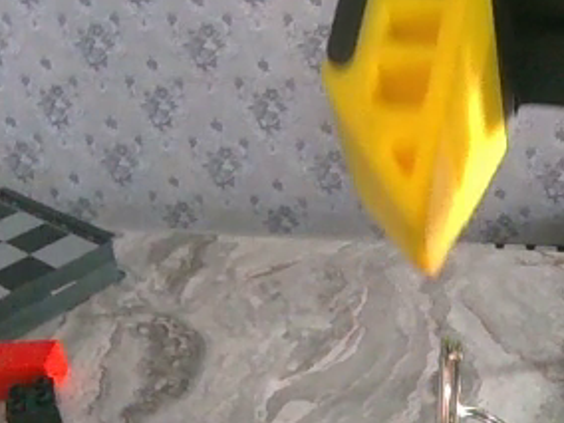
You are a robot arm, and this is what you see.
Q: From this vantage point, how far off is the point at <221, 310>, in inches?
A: The point at <221, 310> has a depth from the camera of 26.3 in.
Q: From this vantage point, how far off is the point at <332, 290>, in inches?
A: The point at <332, 290> has a depth from the camera of 26.4 in.
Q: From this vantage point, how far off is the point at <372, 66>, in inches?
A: The point at <372, 66> has a depth from the camera of 5.4 in.
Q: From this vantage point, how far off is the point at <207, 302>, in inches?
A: The point at <207, 302> has a depth from the camera of 26.7 in.
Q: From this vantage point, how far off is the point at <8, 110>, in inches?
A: The point at <8, 110> has a depth from the camera of 35.0 in.
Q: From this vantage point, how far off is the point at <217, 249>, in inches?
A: The point at <217, 249> has a depth from the camera of 29.7 in.
